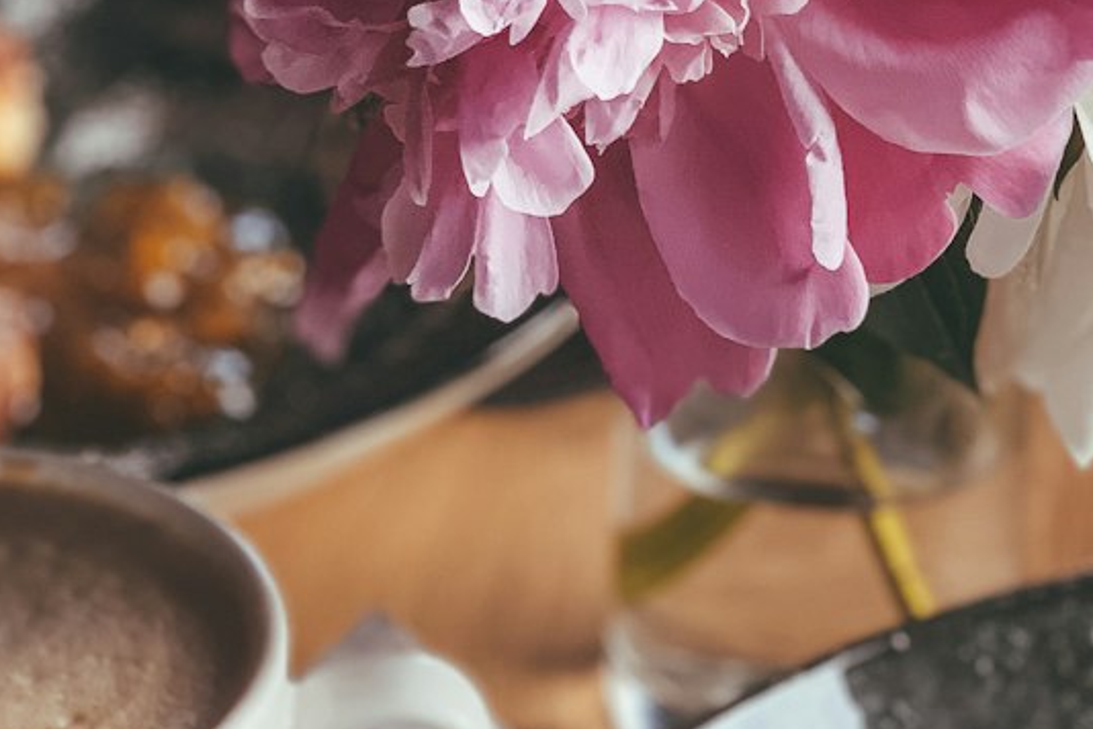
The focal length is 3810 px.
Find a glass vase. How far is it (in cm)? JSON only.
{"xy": [797, 531], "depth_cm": 67.6}
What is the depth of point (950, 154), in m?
0.49
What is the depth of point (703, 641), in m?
0.69
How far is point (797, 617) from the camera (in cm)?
68.9
